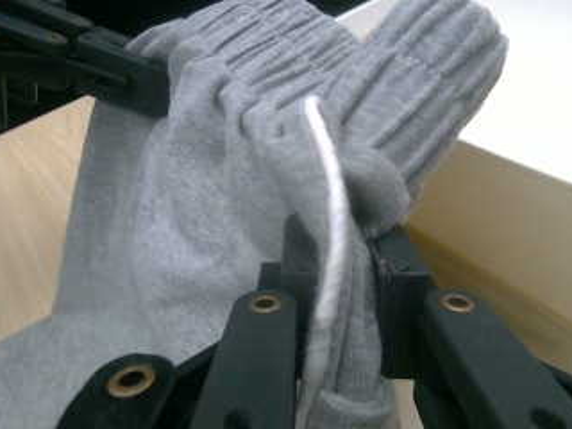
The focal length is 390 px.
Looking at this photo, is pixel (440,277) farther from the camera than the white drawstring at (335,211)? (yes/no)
yes
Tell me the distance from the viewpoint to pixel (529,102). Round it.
Roughly 32 centimetres.
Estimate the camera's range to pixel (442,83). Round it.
Depth: 9 centimetres.
